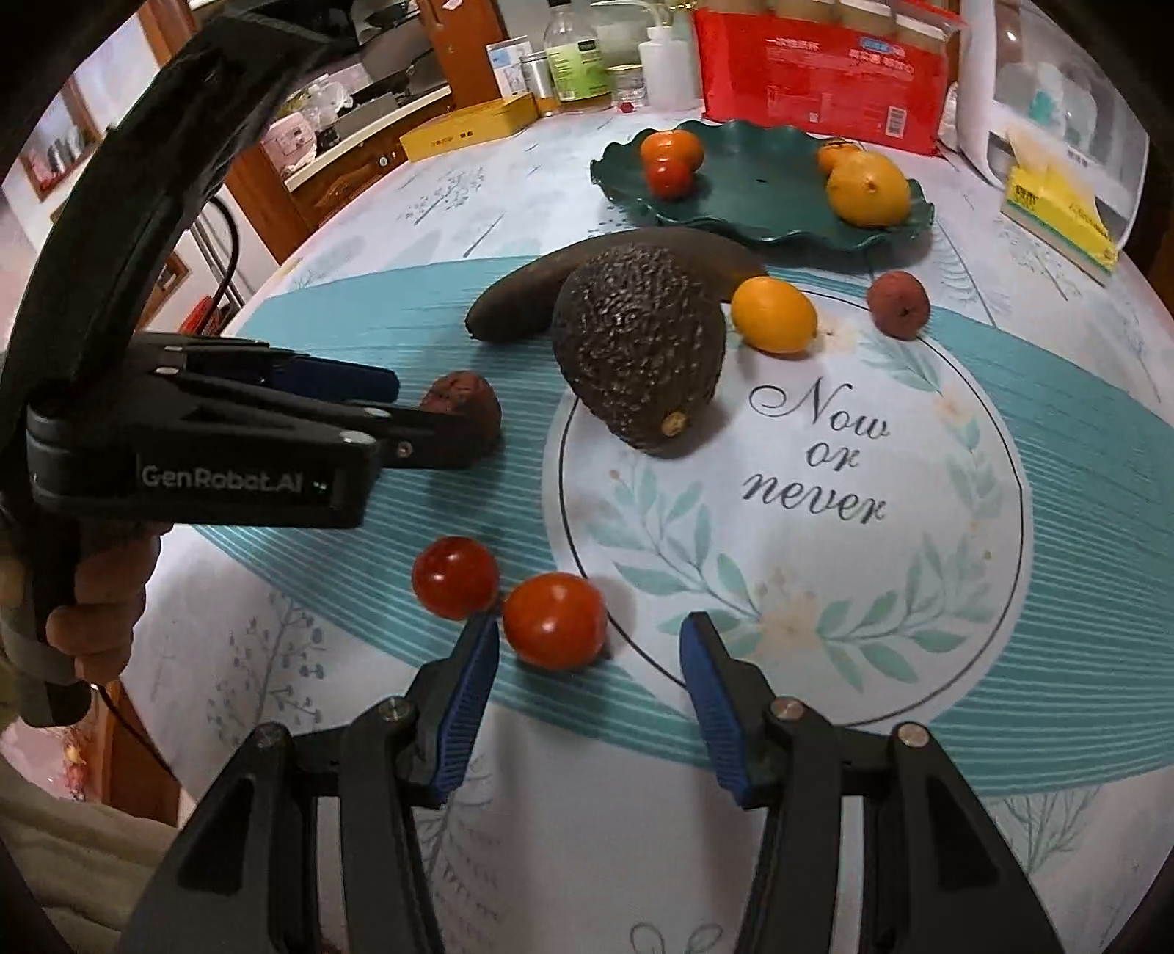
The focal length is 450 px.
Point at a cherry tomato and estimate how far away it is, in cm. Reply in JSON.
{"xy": [557, 619], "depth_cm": 11.5}
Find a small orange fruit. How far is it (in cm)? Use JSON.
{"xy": [776, 317], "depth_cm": 15.3}
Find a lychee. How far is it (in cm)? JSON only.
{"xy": [898, 304], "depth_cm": 14.9}
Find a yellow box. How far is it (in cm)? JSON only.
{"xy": [469, 128], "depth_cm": 43.0}
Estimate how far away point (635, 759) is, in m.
0.114
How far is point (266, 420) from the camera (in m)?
0.074
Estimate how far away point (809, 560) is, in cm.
13.1
